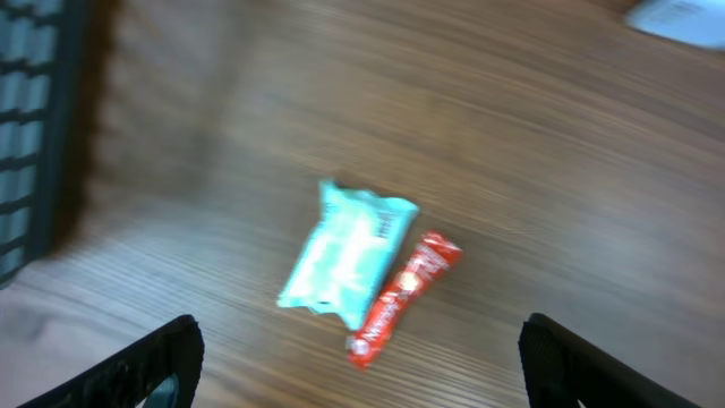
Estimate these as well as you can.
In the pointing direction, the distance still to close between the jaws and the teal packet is 20.5 cm.
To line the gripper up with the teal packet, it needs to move 0.3 cm left.
